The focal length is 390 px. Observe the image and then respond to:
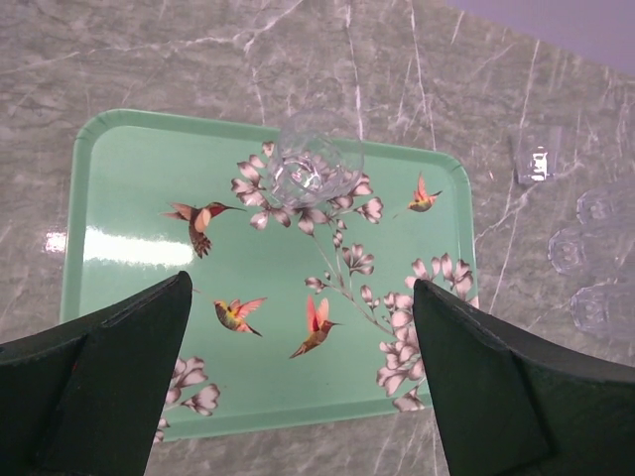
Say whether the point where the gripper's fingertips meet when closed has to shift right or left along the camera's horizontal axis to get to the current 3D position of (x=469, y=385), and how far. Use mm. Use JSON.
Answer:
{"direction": "right", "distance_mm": 43}

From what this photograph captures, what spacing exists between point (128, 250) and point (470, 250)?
0.396 m

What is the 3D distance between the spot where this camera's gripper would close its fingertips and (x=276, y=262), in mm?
267

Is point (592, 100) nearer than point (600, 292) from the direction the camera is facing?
No

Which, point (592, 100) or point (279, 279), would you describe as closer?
point (279, 279)

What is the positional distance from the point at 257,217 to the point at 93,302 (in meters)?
0.174

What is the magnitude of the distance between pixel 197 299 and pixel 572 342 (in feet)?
1.720

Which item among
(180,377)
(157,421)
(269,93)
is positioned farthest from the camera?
(269,93)

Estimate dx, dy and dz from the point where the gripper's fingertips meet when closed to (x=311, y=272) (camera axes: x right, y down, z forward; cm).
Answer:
(0.0, 1.7, 27.6)

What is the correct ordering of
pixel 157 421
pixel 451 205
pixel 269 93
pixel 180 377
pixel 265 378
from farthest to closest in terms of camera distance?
pixel 451 205 → pixel 269 93 → pixel 265 378 → pixel 180 377 → pixel 157 421

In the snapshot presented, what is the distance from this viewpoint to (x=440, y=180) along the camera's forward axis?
504 millimetres

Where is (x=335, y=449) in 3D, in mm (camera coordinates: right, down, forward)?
(21, 225, 414)

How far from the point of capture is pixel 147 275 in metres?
0.369

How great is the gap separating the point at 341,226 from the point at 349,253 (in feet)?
0.105

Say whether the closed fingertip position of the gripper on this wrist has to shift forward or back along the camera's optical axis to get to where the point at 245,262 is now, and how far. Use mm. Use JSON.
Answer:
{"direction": "forward", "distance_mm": 253}

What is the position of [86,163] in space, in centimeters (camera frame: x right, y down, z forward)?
(-21.6, -7.3, 36.2)

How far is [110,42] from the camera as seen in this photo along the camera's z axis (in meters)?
0.389

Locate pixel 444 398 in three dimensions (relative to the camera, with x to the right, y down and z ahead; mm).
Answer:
(38, 46, 113)

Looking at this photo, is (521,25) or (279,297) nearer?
(279,297)

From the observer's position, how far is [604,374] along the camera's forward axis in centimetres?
6.2

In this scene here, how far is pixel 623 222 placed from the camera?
24.78 inches

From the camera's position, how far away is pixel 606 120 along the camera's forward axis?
65.0 cm

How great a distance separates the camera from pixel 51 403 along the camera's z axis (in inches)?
2.89

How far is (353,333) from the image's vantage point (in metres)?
0.433

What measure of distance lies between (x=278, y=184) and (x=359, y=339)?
19.4 centimetres

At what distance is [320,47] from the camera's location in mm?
474

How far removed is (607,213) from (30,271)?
77.8cm
